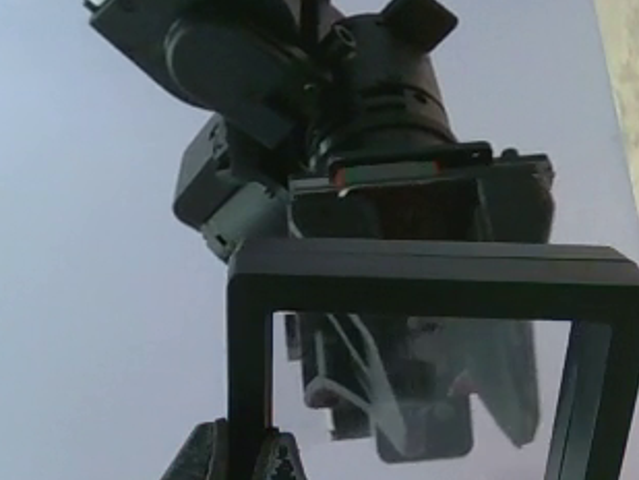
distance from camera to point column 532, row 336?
approx. 5.5 in
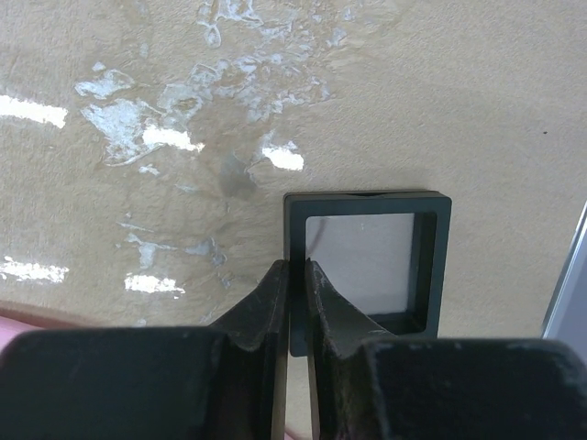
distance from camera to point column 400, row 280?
approx. 6.9 in
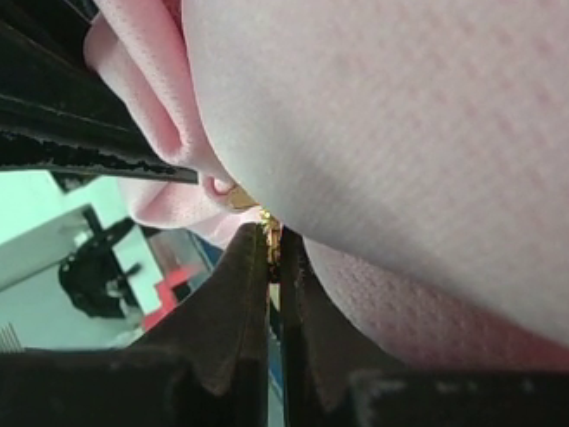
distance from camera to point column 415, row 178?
approx. 3.1 in
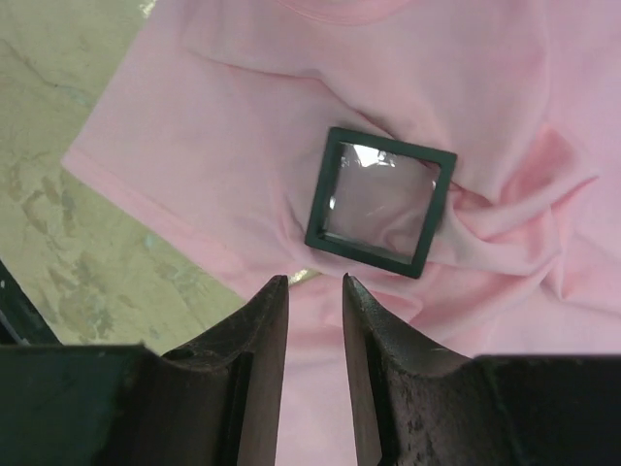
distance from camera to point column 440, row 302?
approx. 9.2 in
